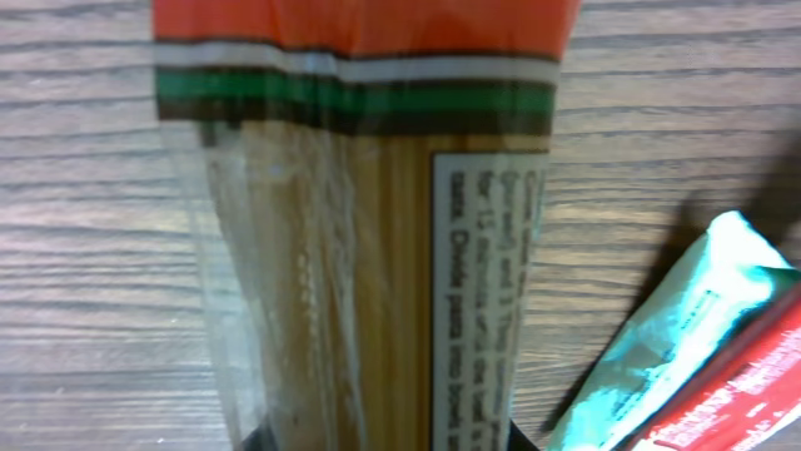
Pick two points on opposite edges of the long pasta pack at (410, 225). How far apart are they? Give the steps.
Actual size ≈ 11.2 cm
Edge pixels: (195, 225), (537, 225)
Size in pixels = 537 − 195 = 342 px
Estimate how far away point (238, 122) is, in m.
0.114
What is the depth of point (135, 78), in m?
0.108
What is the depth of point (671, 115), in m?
0.123
